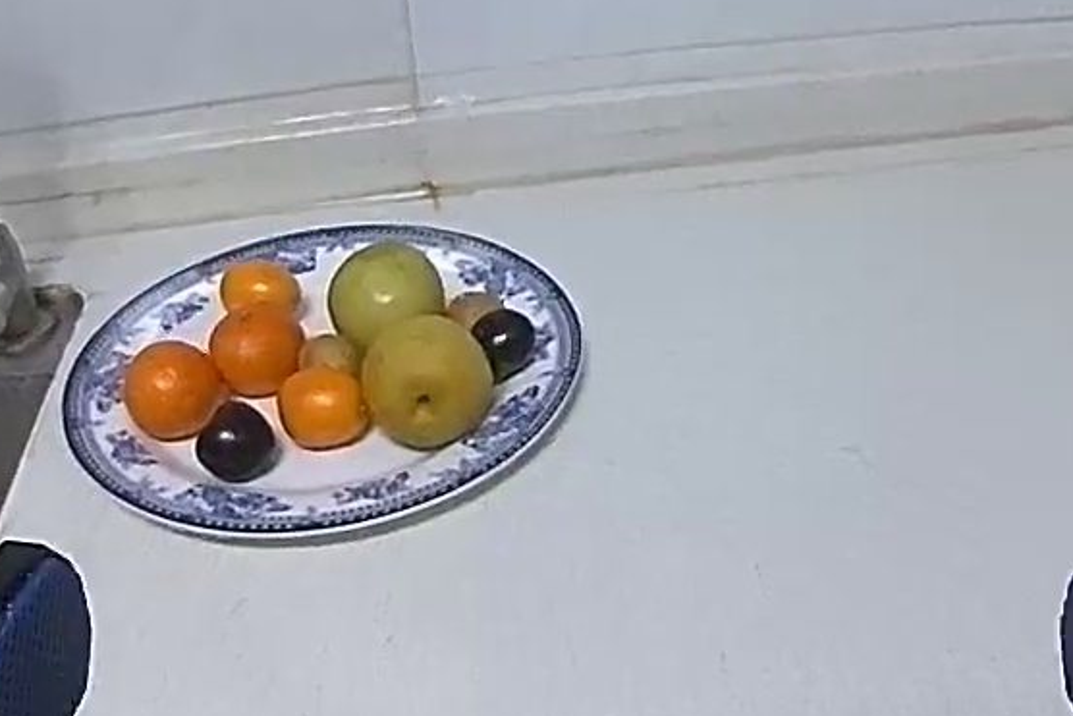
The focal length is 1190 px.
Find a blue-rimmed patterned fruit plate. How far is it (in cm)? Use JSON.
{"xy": [357, 487], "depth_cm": 41.3}
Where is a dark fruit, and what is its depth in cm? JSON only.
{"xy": [240, 442], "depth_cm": 42.3}
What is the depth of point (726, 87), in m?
0.640
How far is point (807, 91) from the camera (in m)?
0.646
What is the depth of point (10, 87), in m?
0.598
